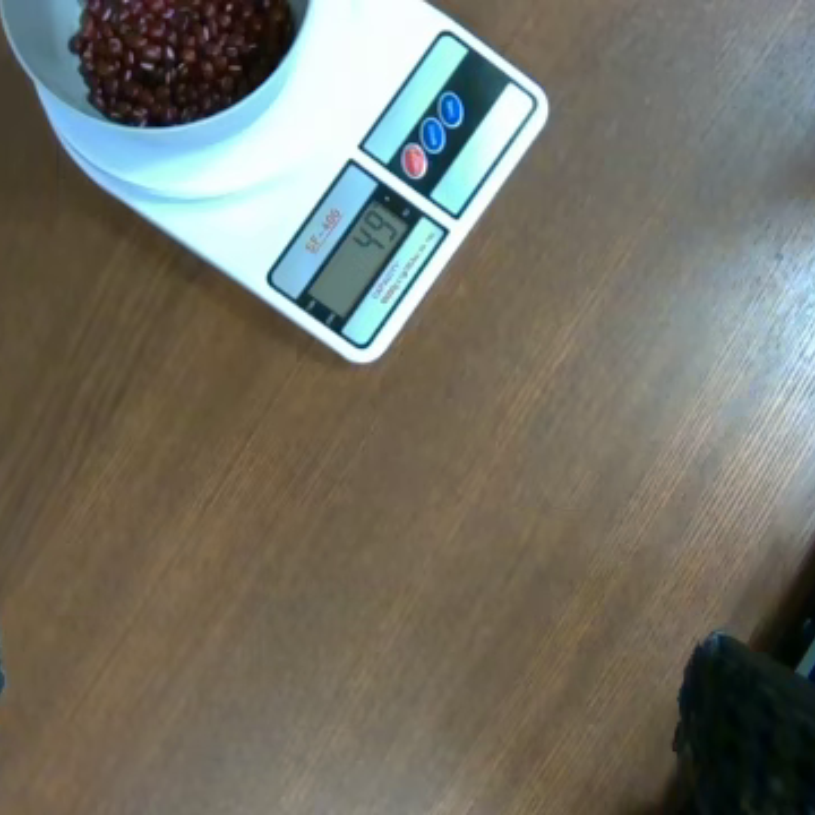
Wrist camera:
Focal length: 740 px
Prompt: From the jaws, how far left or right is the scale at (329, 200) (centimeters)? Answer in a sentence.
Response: The arm's lateral step to align the jaws with the scale at (329, 200) is 1.0 centimeters to the left.

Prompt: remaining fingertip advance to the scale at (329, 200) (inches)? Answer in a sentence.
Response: The forward distance from the fingertips along the gripper's axis to the scale at (329, 200) is 10.5 inches.

